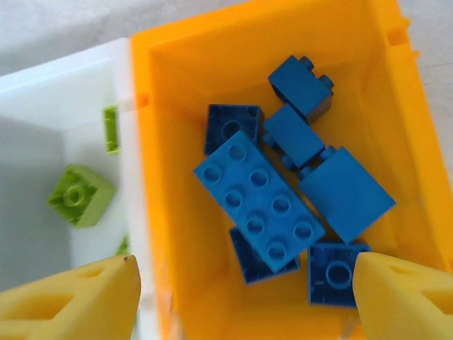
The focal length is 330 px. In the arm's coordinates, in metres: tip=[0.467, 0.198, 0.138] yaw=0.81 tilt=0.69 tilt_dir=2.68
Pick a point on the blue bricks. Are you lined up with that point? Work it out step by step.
Blue bricks: at (257, 192)
Spot straight below the gripper: (279, 246)
Offset right in the image ≈ -0.009 m
Offset up in the image ≈ 0.026 m
Image right, in the arm's axes = (cos(yaw), sin(yaw)) = (cos(0.81), sin(0.81)) = (0.689, 0.724)
Image up, in the arm's axes = (-sin(yaw), cos(yaw)) = (-0.724, 0.689)
Move = offset right × image right + offset up × image up = -0.009 × (0.689, 0.724) + 0.026 × (-0.724, 0.689) = (-0.025, 0.011) m
Goal = tip + move = (0.467, 0.198) + (-0.025, 0.011) = (0.442, 0.209) m
Length of the move = √((-0.025)² + 0.011²) = 0.027 m
Lined up (within 0.02 m)? 0.027 ≥ 0.02, so no
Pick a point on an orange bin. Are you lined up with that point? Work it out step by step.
Orange bin: at (253, 27)
Spot straight below the gripper: (279, 246)
Offset right in the image ≈ -0.006 m
Offset up in the image ≈ 0.102 m
Image right, in the arm's axes = (cos(yaw), sin(yaw)) = (cos(0.81), sin(0.81)) = (0.689, 0.724)
Image up, in the arm's axes = (-sin(yaw), cos(yaw)) = (-0.724, 0.689)
Move = offset right × image right + offset up × image up = -0.006 × (0.689, 0.724) + 0.102 × (-0.724, 0.689) = (-0.078, 0.066) m
Goal = tip + move = (0.467, 0.198) + (-0.078, 0.066) = (0.389, 0.264) m
Length of the move = √((-0.078)² + 0.066²) = 0.102 m
Lined up (within 0.02 m)? 0.102 ≥ 0.02, so no
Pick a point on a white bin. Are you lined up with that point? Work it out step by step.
White bin: at (24, 86)
Spot straight below the gripper: (279, 246)
Offset right in the image ≈ -0.131 m
Offset up in the image ≈ 0.084 m
Image right, in the arm's axes = (cos(yaw), sin(yaw)) = (cos(0.81), sin(0.81)) = (0.689, 0.724)
Image up, in the arm's axes = (-sin(yaw), cos(yaw)) = (-0.724, 0.689)
Move = offset right × image right + offset up × image up = -0.131 × (0.689, 0.724) + 0.084 × (-0.724, 0.689) = (-0.151, -0.037) m
Goal = tip + move = (0.467, 0.198) + (-0.151, -0.037) = (0.316, 0.161) m
Length of the move = √((-0.151)² + (-0.037)²) = 0.155 m
Lined up (within 0.02 m)? 0.155 ≥ 0.02, so no
